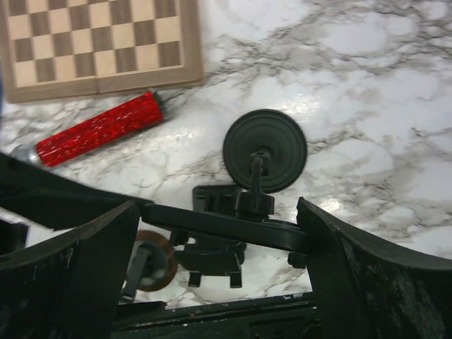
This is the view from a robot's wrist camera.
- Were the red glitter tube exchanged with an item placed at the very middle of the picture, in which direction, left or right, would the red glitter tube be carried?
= right
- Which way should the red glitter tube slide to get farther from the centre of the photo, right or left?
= left
